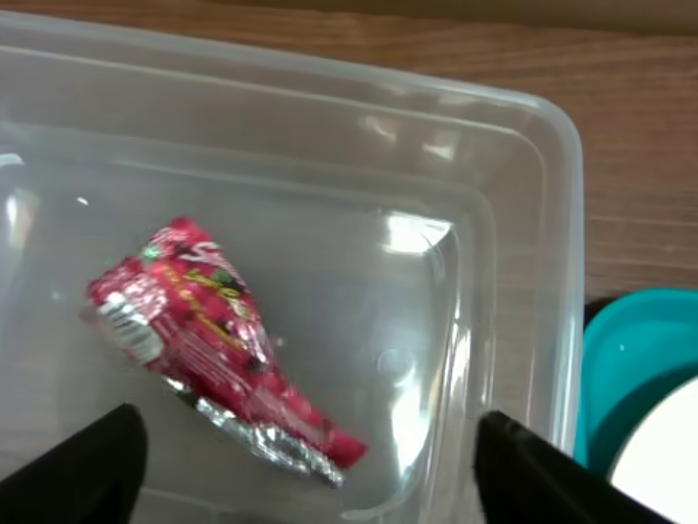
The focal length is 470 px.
<question>Looking down the gripper's axis, how far ahead of the tips is the round white plate at (697, 459)?
(a) 85 millimetres (b) 57 millimetres (c) 127 millimetres</question>
<answer>(a)</answer>
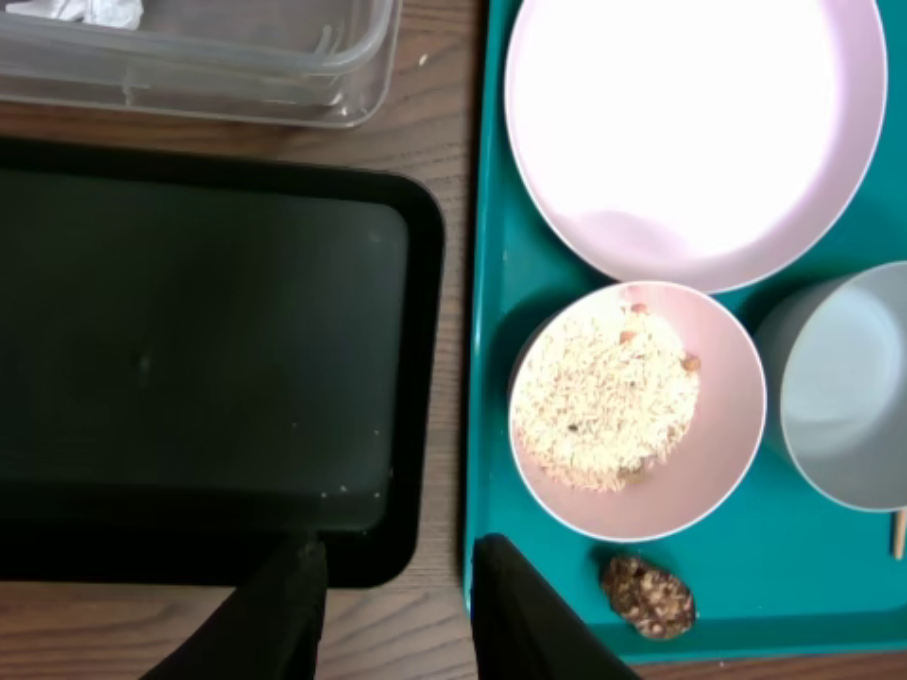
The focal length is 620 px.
<question>Looking down the gripper's axis, how far ahead of the tips is the black tray at (119, 329)?
(a) 747 millimetres (b) 191 millimetres (c) 378 millimetres</question>
<answer>(b)</answer>
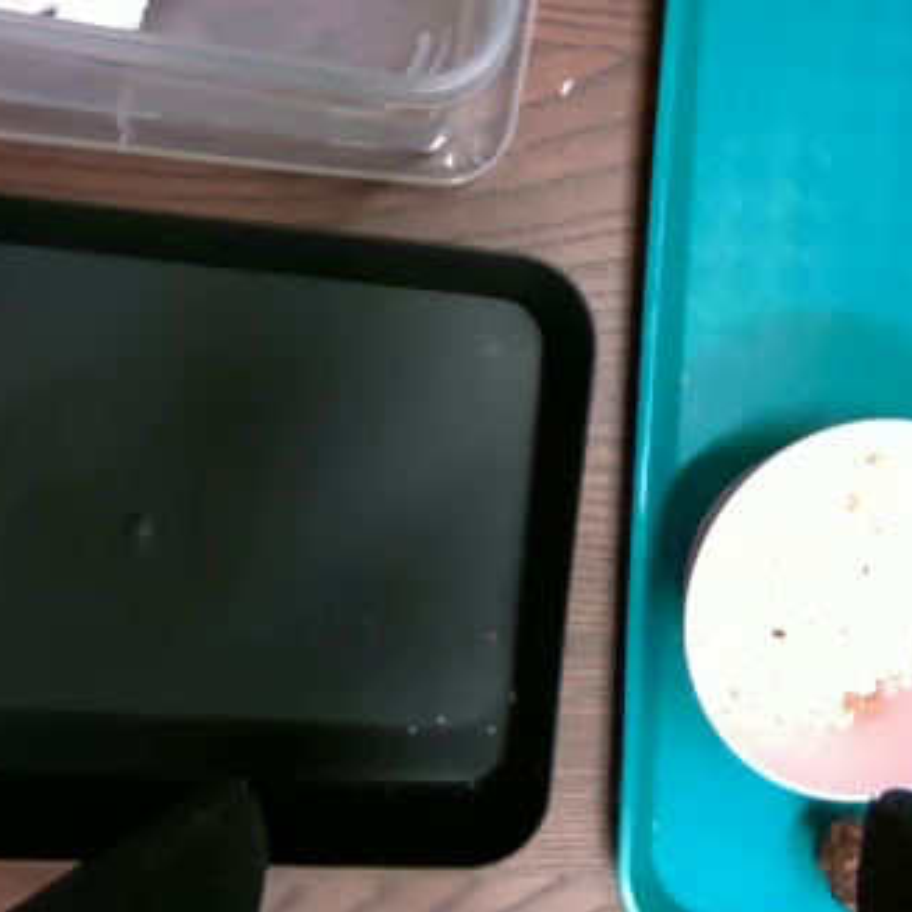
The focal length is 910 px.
<question>Looking down the gripper's axis, how far ahead of the tips is the black tray at (132, 464)?
(a) 188 millimetres (b) 132 millimetres (c) 267 millimetres</question>
<answer>(a)</answer>
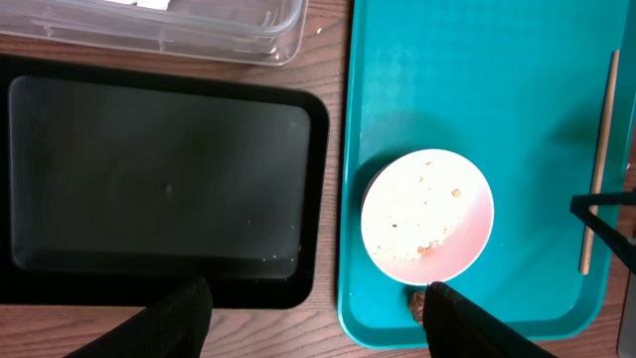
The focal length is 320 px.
<question>Looking down the gripper's axis, how far ahead of the tips is the small brown food scrap at (415, 301)?
(a) 165 millimetres (b) 335 millimetres</question>
<answer>(a)</answer>
